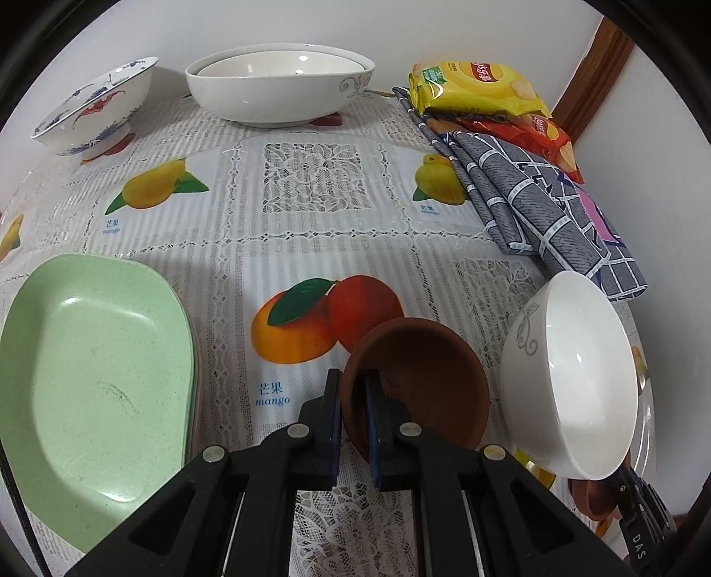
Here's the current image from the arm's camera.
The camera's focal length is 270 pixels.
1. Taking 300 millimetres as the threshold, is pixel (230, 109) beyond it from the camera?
no
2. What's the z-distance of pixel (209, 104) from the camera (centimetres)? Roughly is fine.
17 centimetres
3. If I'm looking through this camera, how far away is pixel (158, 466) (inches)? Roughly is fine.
3 inches
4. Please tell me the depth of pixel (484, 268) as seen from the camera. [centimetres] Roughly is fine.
19 centimetres
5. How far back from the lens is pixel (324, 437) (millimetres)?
75 millimetres
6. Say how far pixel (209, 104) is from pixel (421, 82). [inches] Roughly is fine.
9 inches
